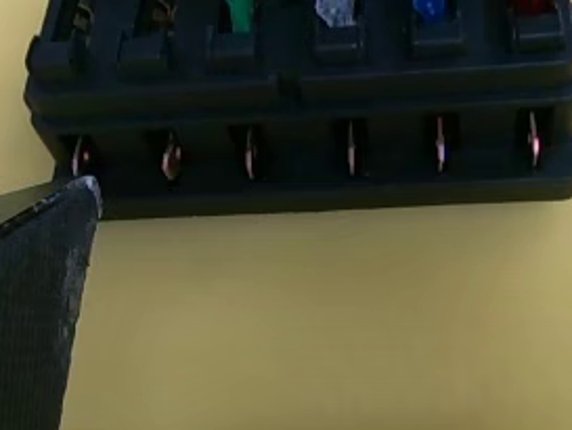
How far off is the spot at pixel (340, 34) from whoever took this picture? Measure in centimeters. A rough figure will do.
The range from the camera to the spot at pixel (340, 34) is 13 centimeters.
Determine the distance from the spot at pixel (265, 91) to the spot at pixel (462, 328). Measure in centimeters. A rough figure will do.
Going straight from the spot at pixel (265, 91) to the spot at pixel (462, 328) covers 5 centimeters.
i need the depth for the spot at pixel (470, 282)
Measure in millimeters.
In this image, the depth of the spot at pixel (470, 282) is roughly 140 millimeters.
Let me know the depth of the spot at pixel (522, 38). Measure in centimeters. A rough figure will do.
The range from the camera to the spot at pixel (522, 38) is 13 centimeters.
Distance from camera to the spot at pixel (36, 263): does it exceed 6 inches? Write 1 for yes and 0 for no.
0
